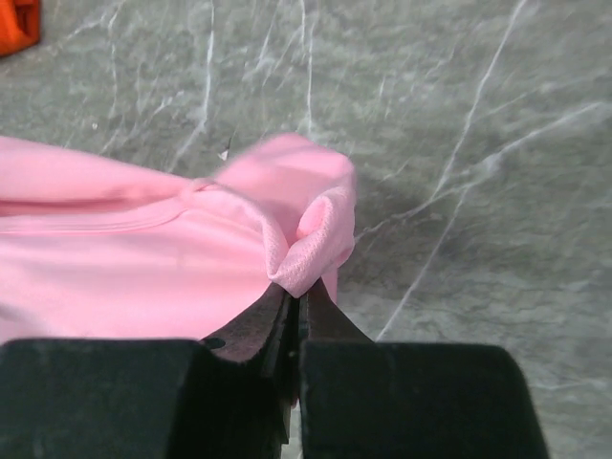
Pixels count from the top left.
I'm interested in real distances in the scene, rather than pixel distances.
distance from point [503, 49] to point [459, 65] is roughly 3.2 cm
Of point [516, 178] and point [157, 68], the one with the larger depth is point [157, 68].
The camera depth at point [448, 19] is 29.7 cm.
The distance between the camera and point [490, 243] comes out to 27.9 cm.
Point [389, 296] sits 30.1 cm from the camera.
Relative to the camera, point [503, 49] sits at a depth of 28.2 cm.
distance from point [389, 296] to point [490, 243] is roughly 8.6 cm
